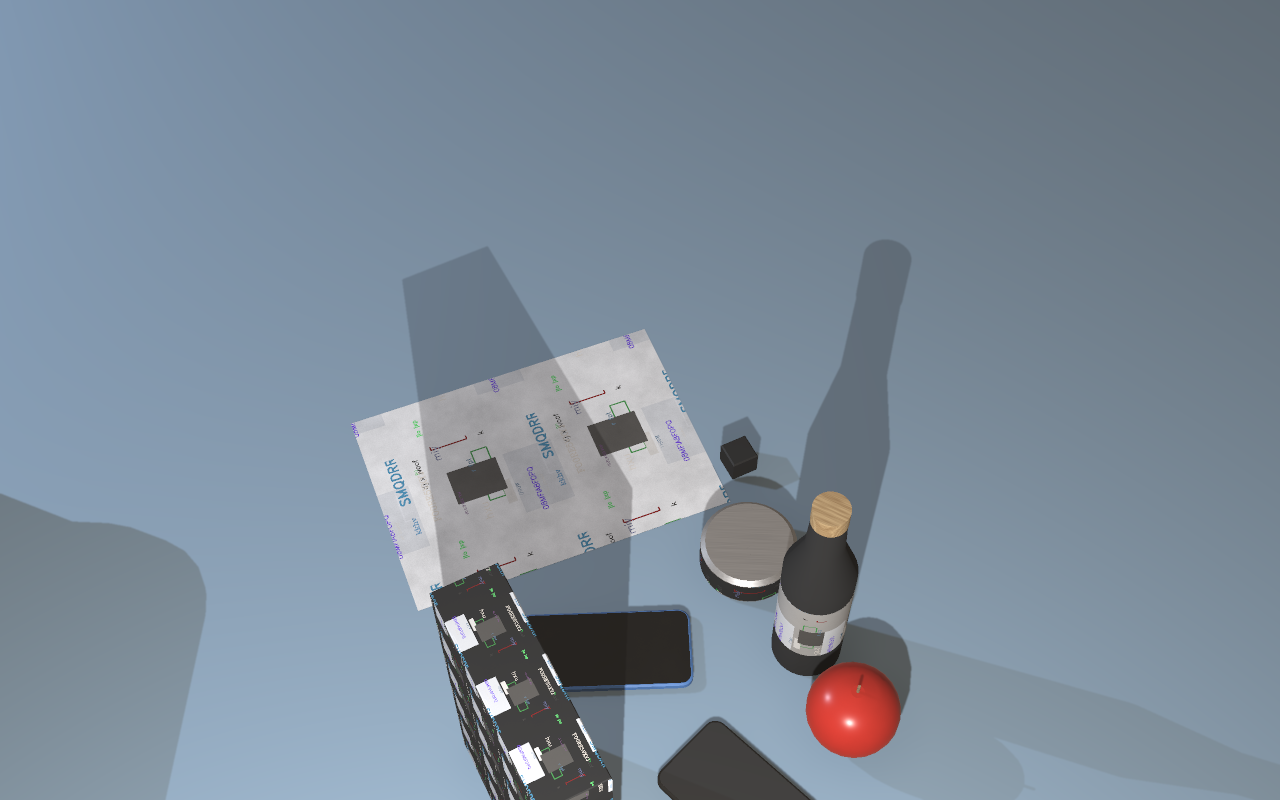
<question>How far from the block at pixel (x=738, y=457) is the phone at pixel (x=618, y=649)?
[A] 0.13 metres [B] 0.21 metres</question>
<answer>B</answer>
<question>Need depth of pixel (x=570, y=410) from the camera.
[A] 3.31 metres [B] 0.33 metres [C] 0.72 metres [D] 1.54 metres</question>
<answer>D</answer>
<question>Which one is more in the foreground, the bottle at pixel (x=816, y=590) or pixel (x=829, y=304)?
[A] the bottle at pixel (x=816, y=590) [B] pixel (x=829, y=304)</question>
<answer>A</answer>
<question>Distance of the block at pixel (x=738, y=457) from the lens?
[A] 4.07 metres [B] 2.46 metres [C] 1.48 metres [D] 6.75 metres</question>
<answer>C</answer>
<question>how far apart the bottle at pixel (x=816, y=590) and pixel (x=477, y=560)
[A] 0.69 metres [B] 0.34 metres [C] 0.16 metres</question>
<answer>B</answer>
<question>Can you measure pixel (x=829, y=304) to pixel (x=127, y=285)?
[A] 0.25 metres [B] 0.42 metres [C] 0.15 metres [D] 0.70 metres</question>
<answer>D</answer>
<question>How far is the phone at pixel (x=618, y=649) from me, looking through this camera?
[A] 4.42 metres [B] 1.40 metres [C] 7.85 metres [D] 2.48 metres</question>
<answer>B</answer>
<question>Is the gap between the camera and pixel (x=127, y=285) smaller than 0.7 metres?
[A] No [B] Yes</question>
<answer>A</answer>
